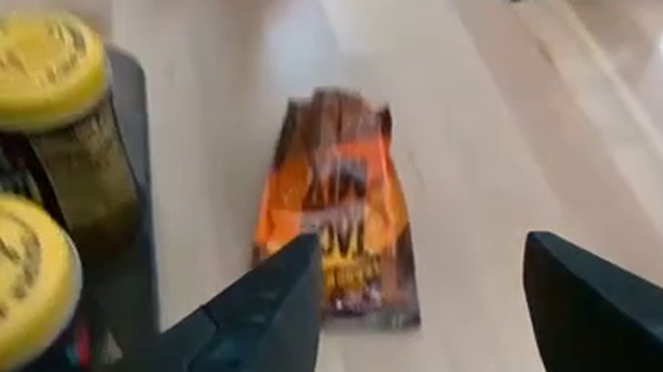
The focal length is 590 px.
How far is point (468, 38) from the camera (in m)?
0.414
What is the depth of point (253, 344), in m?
0.064
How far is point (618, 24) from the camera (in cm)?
44.7
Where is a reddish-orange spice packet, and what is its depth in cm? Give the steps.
Pixel: (340, 206)
Edges: (258, 220), (405, 204)
Size in pixels = √((405 - 258)² + (220 - 204)²) = 148 px
True size ≈ 7.3 cm
Distance = focal length · true size / size in pixels = 590 · 7.3 / 148 = 29.1 cm
